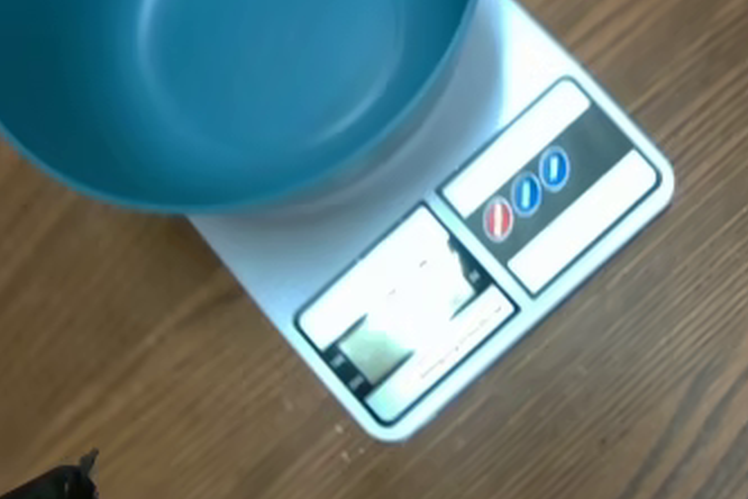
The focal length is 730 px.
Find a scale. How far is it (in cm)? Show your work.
Position in the image: (405, 273)
Endpoints: (288, 338), (591, 80)
Apparent size = sqrt((591 - 288)^2 + (338 - 80)^2) = 398 px
Actual size ≈ 15.1 cm
Distance from the camera = focal length * actual size / apparent size = 730 * 15.1 / 398 = 27.7 cm
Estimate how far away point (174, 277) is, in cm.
30.6
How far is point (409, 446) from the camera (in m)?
0.28
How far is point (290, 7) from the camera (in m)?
0.28
